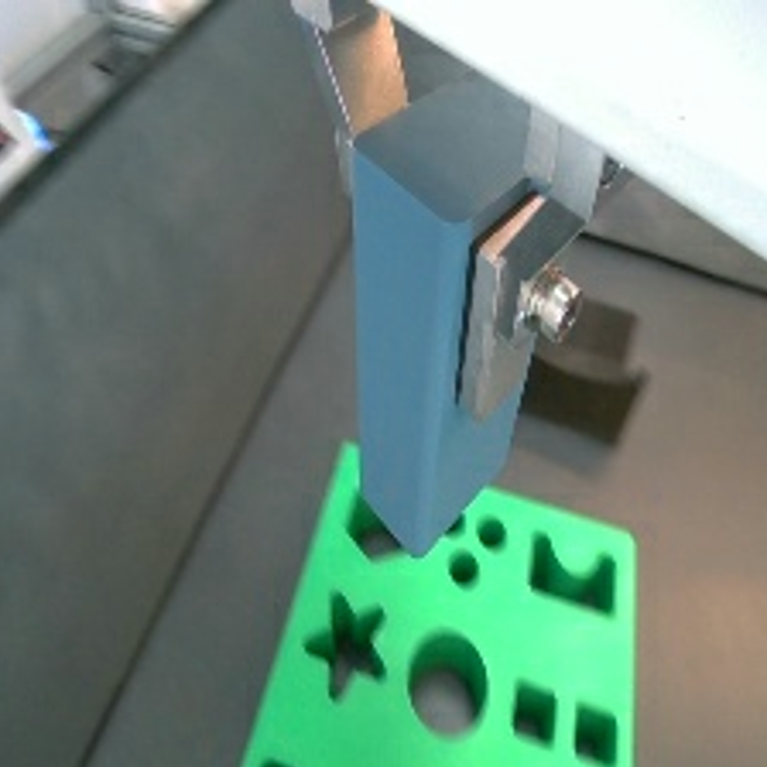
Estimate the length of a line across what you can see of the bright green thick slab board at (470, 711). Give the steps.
Real size ≈ 22.9 cm
Edge pixels: (279, 656), (631, 757)
Size in pixels = √((631 - 279)² + (757 - 656)²) = 366 px
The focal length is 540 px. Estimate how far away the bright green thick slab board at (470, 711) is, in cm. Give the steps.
Distance = focal length × real size / size in pixels = 540 × 22.9 / 366 = 33.8 cm
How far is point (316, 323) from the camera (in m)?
0.57
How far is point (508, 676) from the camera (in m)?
0.35
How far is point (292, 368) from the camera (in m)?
0.54
